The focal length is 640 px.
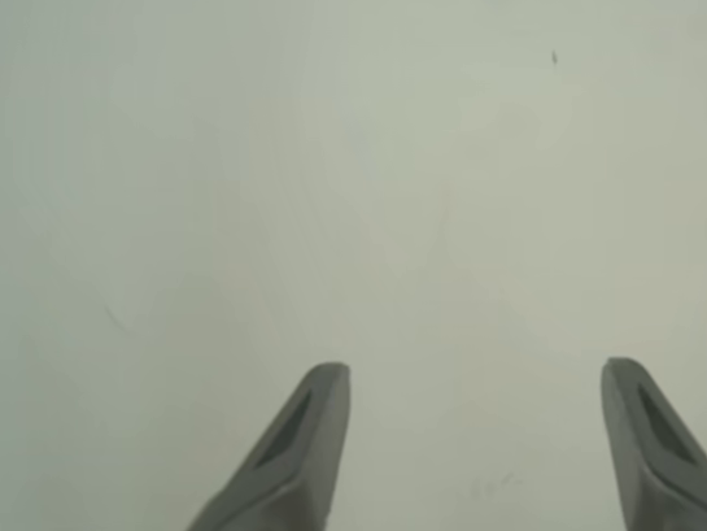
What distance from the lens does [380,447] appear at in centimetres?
59.3

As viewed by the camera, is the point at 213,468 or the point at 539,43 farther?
the point at 213,468

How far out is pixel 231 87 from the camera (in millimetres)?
550

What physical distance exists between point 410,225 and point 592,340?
0.177 metres

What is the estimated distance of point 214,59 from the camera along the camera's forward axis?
21.60 inches

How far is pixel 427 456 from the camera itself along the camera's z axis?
579 millimetres

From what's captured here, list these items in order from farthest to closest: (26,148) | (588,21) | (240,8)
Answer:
(26,148)
(240,8)
(588,21)

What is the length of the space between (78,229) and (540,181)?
0.404 metres

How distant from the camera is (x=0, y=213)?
2.130 feet

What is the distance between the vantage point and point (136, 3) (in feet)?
1.834

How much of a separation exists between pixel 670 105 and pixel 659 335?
17.6 cm

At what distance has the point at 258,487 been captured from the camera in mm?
90

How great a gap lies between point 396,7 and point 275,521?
461 millimetres

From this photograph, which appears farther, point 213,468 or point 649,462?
point 213,468

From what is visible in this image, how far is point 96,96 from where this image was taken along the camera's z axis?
590 mm

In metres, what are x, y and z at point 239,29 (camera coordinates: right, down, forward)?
(-0.080, -0.174, 0.537)

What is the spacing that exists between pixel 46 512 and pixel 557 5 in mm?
714

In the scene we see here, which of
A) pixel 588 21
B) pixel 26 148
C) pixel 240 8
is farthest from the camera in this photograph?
pixel 26 148

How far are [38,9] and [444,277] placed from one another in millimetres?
377

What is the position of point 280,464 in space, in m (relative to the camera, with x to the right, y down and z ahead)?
(-0.011, 0.029, 0.094)

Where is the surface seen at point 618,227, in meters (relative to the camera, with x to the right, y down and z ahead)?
(0.203, -0.032, 0.472)

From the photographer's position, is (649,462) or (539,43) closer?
(649,462)

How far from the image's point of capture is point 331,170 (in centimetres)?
53.9
